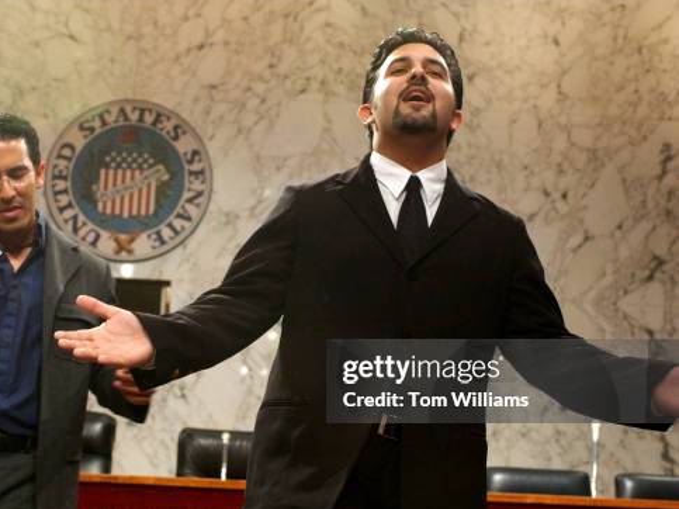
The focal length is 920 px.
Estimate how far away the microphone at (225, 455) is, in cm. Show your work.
Edges: (225, 431), (224, 480)
Real size parallel to the image plane ~ 22.6 cm
Size in the image = sqrt((225 - 224)**2 + (480 - 431)**2) = 49 px
Distance from the camera = focal length * real size / size in the image = 920 * 22.6 / 49 = 424.3 cm
